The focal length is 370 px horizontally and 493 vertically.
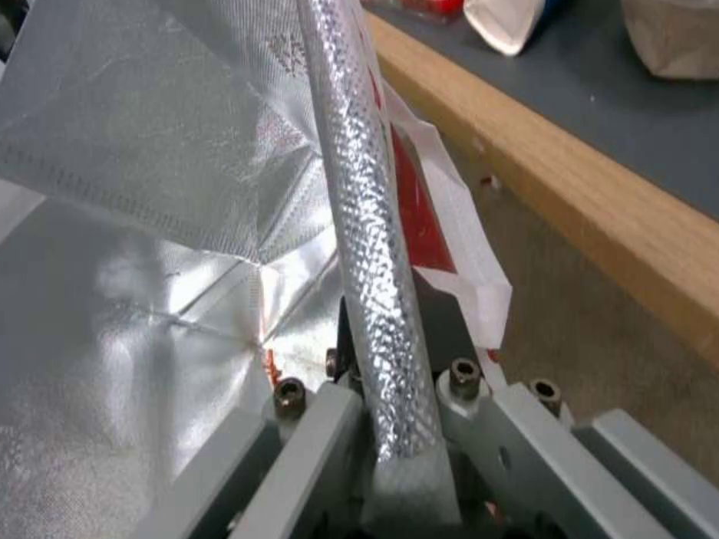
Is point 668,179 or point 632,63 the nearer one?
point 668,179

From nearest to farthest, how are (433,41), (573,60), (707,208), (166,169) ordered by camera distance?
(707,208)
(166,169)
(573,60)
(433,41)

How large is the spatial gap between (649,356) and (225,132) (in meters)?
1.003

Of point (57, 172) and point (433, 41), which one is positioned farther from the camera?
point (433, 41)

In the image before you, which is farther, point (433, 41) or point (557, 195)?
point (433, 41)

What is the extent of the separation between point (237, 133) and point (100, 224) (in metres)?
0.097

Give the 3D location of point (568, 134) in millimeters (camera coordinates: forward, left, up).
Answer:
(228, -129, 63)

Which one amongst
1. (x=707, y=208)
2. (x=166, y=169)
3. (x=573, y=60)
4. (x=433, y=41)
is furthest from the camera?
(x=433, y=41)

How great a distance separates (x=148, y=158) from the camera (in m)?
0.210

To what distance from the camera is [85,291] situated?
228mm

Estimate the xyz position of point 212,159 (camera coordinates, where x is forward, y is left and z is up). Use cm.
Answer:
(22.2, 8.8, 4.9)

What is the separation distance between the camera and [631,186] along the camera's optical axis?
0.194 metres

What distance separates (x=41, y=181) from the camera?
0.620 feet

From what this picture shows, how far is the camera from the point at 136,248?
0.236m

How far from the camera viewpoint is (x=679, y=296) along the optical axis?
0.158m

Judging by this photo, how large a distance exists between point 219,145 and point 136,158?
1.76 inches

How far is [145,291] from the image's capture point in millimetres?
242

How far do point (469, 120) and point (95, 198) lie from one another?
0.239 m

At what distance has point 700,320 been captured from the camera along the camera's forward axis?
0.152 meters

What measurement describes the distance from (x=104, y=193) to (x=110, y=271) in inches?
1.75

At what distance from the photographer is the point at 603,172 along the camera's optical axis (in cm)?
20.5

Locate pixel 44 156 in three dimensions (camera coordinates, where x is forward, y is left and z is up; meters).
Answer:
(0.185, 0.158, 0.043)

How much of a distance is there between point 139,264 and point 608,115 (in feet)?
0.998
